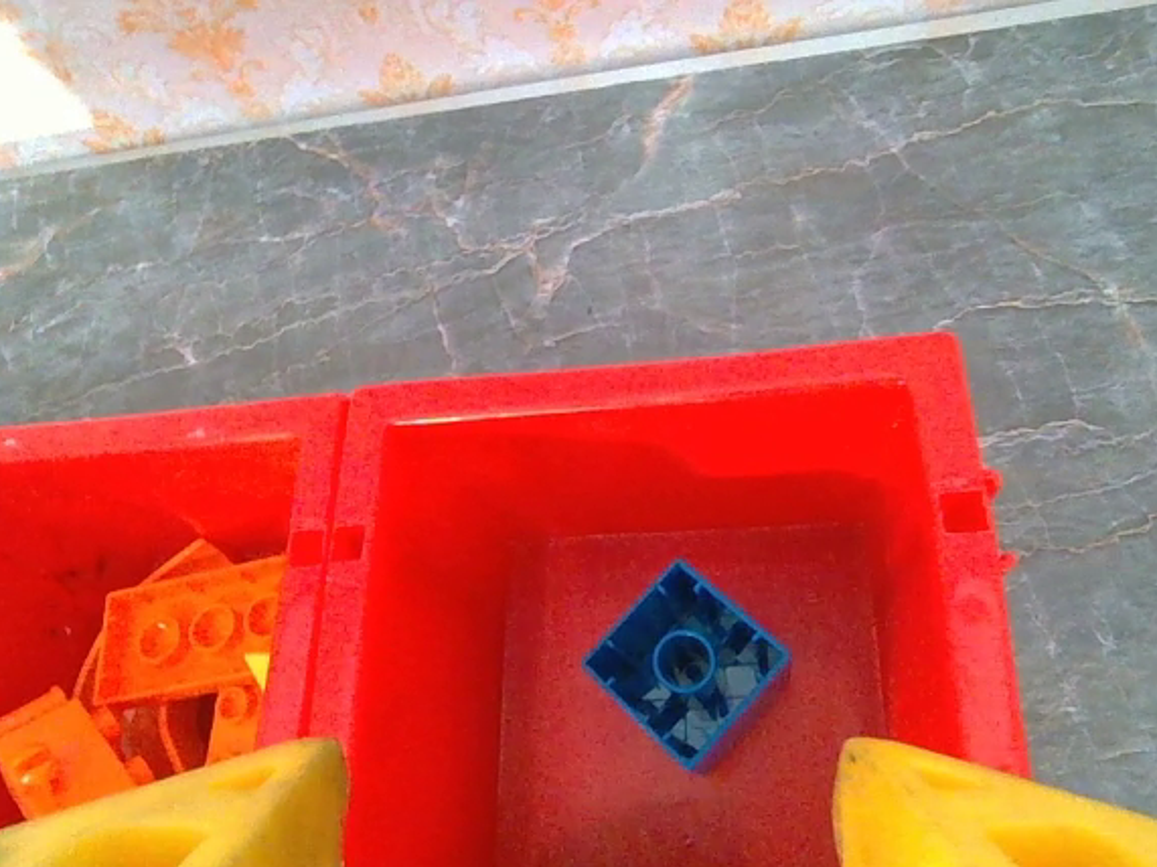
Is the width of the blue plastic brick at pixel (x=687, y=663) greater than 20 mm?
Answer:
yes
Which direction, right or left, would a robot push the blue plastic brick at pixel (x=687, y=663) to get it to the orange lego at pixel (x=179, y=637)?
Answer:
left
